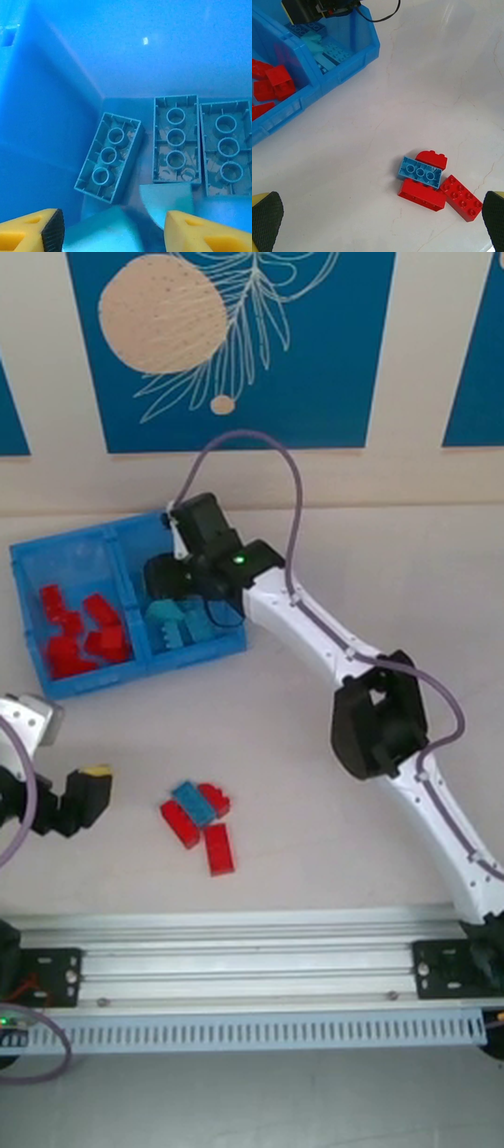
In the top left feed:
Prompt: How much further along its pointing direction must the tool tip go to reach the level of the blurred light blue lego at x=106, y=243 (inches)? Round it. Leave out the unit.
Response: 1

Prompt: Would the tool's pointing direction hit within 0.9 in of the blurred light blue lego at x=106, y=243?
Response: no

